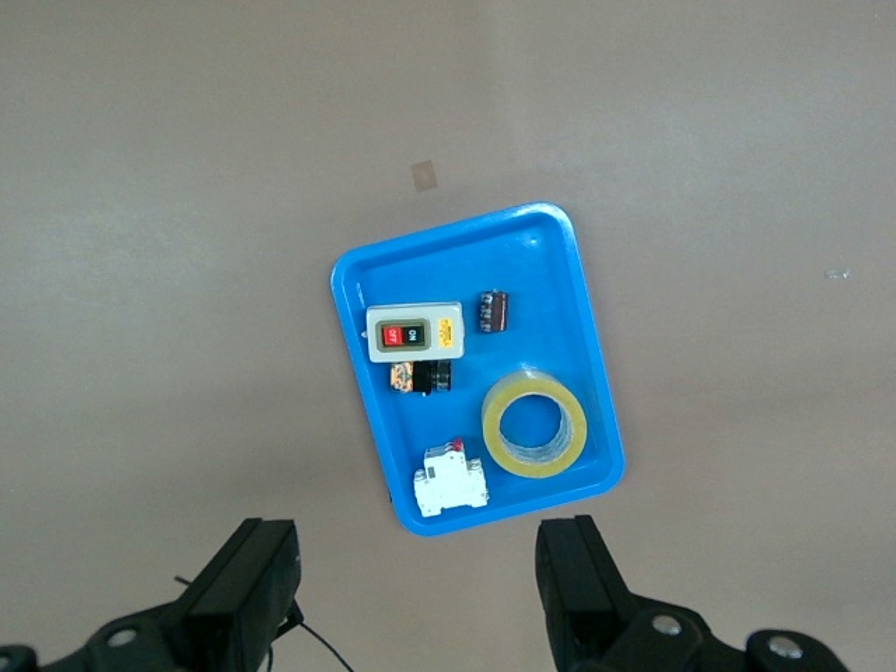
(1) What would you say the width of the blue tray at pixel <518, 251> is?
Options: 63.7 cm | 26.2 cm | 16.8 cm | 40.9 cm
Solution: 26.2 cm
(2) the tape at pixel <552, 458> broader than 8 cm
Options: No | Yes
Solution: Yes
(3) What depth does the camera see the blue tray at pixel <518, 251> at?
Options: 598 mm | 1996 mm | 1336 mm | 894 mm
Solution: 598 mm
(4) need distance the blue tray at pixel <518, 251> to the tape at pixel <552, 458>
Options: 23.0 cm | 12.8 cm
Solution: 23.0 cm
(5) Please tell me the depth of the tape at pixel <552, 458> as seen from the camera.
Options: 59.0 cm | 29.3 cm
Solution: 59.0 cm
